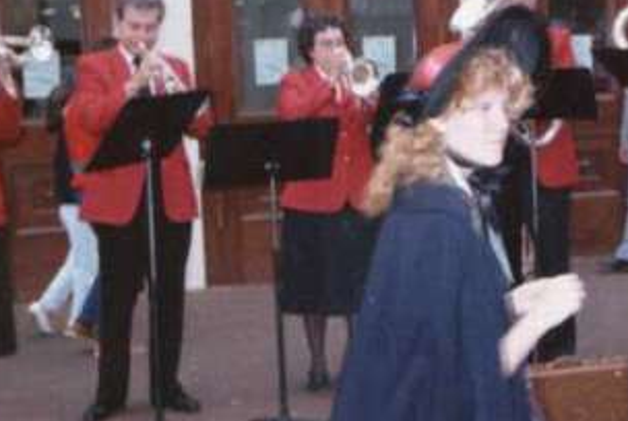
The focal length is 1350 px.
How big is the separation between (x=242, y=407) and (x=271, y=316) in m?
1.89

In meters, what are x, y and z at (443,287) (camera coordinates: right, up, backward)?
(0.27, -0.16, -2.78)

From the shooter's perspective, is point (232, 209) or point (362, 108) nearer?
point (362, 108)

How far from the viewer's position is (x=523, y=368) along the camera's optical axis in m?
2.86

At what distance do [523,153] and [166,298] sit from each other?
5.96 ft

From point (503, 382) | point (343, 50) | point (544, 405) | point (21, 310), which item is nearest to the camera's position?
point (503, 382)

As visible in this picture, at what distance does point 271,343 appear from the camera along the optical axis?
24.2 feet

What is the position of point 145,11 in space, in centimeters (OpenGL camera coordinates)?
(-71, 84, -572)

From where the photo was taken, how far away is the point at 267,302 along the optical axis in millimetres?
8421

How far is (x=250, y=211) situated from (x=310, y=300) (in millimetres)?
2773

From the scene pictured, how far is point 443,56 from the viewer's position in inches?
212

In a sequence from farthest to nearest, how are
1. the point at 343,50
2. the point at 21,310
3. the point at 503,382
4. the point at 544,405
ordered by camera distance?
the point at 21,310, the point at 343,50, the point at 544,405, the point at 503,382

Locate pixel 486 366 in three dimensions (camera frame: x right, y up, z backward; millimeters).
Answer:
(350, -317, -2735)

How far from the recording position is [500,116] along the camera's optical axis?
303cm

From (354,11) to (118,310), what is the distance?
3.78 m

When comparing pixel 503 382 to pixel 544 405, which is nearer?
pixel 503 382

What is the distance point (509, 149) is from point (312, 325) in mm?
1245

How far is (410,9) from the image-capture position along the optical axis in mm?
9227

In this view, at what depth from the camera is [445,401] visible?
2.76 m

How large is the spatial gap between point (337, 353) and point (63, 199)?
5.86ft

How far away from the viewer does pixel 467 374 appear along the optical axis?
2749 millimetres

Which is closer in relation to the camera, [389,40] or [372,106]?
[372,106]

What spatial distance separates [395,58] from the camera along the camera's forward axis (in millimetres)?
9225
